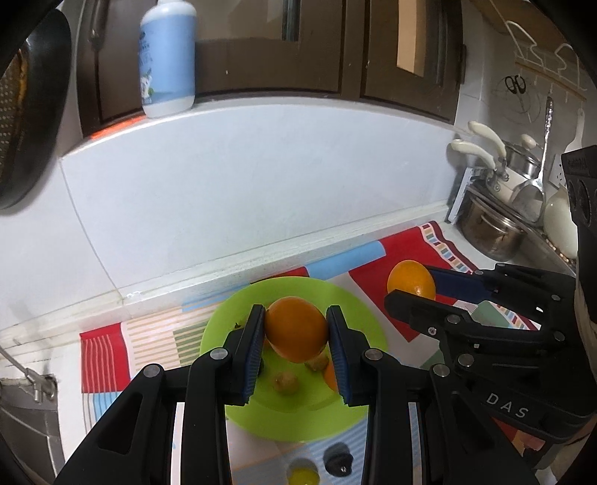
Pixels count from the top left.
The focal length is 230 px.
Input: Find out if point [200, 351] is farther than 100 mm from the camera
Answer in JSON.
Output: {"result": true}
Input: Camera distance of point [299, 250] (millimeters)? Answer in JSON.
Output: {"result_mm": 335}
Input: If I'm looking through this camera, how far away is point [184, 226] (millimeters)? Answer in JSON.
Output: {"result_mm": 240}
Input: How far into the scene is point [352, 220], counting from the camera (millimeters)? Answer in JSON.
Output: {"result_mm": 369}
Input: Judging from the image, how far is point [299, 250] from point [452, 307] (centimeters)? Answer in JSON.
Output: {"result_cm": 25.6}
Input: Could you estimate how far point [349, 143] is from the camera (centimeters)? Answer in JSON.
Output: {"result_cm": 27.3}
